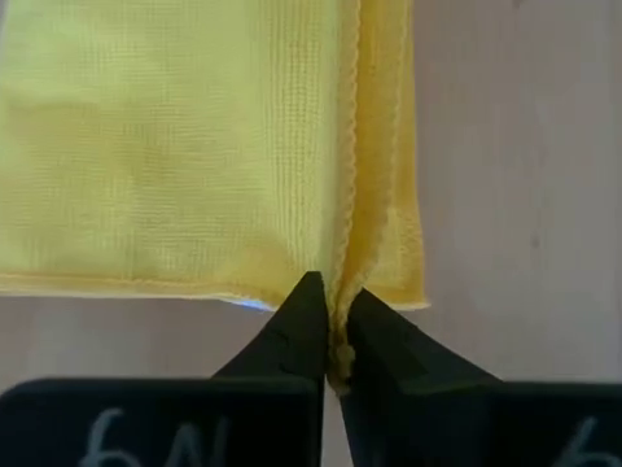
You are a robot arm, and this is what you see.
Need to know how much deeper the spot at pixel (51, 33) is than the spot at pixel (61, 430).
Approximately 0.103m.
Say the depth of the spot at pixel (579, 217).
Approximately 0.129m.
If you stretched a string from the spot at pixel (579, 217) straight to the spot at pixel (34, 130), how long would it be?
Approximately 0.173m.
Please tell me the depth of the spot at pixel (499, 96) as seen from the camera.
Approximately 0.137m.
Camera-to-spot at pixel (117, 33) range?
Approximately 0.135m.
